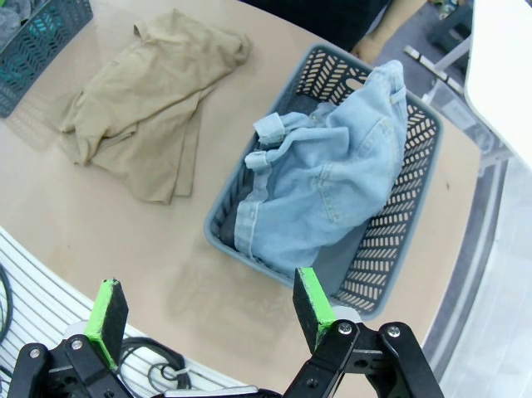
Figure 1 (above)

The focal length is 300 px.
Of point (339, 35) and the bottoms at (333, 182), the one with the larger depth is point (339, 35).
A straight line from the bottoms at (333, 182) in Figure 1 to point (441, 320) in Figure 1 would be 1552 millimetres long.
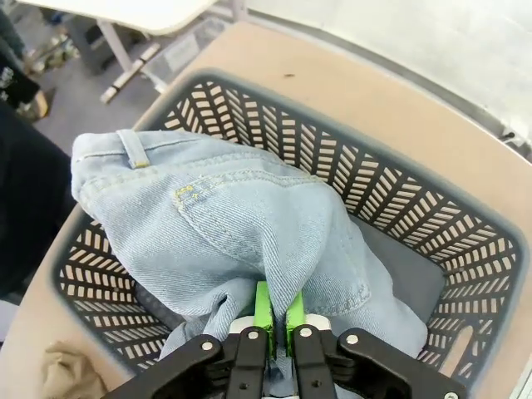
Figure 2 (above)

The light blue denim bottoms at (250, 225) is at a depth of 134 millimetres.
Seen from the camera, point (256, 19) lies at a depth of 1682 millimetres.
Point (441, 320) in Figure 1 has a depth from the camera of 1403 millimetres.
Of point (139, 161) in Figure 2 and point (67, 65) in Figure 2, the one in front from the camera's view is point (139, 161) in Figure 2.
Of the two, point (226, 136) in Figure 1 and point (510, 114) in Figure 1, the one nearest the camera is point (226, 136) in Figure 1.
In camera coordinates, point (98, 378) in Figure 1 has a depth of 67 millimetres.
